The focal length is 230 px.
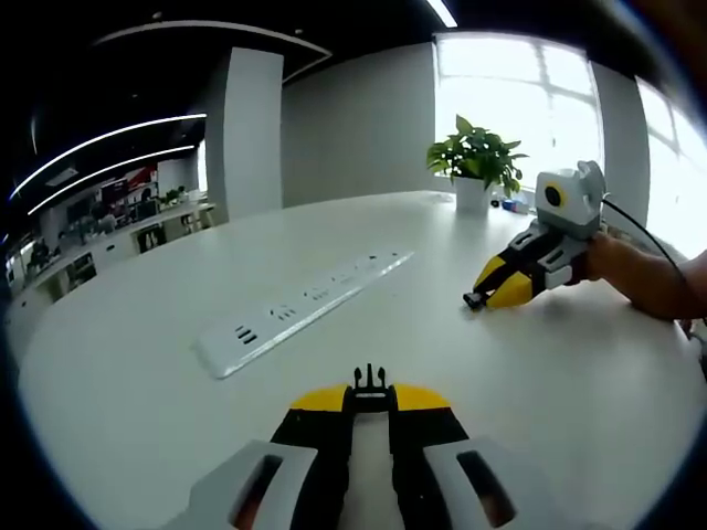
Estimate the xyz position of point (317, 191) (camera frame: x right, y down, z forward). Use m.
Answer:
(-0.646, -1.199, 3.053)

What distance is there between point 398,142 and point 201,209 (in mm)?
2032

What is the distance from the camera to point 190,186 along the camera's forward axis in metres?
4.317

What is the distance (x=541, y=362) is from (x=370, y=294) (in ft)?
0.565

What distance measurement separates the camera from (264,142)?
6.690 ft

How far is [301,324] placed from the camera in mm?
187

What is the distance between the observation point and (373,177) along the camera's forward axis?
8.215 ft

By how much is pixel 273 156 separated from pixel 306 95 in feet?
4.292

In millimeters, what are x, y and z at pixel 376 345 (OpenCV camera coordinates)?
(9, 49, 166)

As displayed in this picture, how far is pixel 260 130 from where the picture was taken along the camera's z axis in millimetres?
1932

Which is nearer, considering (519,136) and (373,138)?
(519,136)

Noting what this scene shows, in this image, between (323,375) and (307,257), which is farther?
(307,257)

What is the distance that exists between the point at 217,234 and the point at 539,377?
0.636 meters

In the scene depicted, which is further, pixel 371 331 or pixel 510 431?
pixel 371 331

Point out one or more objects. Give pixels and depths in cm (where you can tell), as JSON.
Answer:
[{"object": "white table", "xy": [133, 375]}, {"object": "power strip", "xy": [298, 309], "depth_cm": 20.6}]

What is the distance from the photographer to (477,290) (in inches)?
8.43

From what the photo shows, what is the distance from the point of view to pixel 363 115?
224.0cm

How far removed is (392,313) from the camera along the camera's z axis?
8.02 inches
